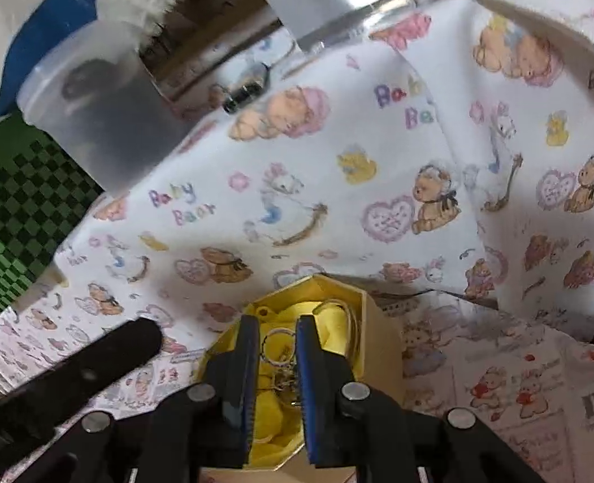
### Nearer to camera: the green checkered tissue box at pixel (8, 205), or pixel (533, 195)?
pixel (533, 195)

